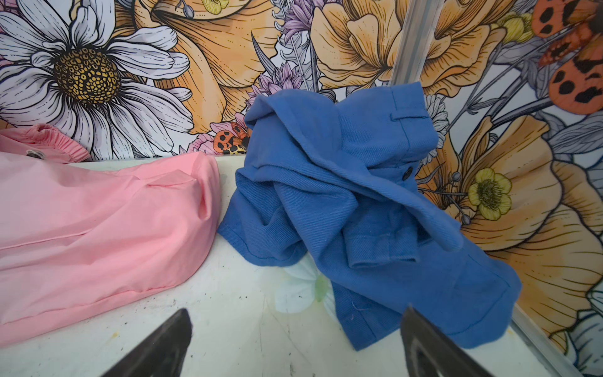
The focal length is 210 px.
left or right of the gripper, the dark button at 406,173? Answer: Right.
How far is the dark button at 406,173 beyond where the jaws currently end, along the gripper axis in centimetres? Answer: 22.0 cm.
